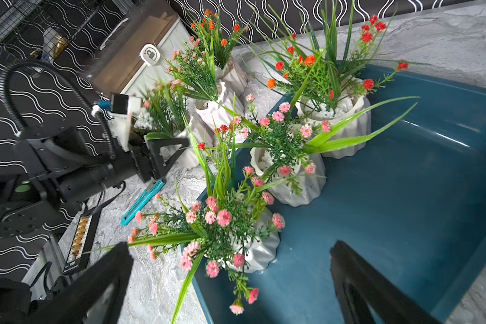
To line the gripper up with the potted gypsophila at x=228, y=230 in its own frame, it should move 0.3 inches left and 2.5 inches down.
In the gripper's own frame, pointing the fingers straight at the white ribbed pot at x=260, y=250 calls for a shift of 1.3 inches right and 5.8 inches down.
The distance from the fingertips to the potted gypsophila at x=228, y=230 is 3.7 inches.
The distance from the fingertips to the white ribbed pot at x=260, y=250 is 7.4 inches.
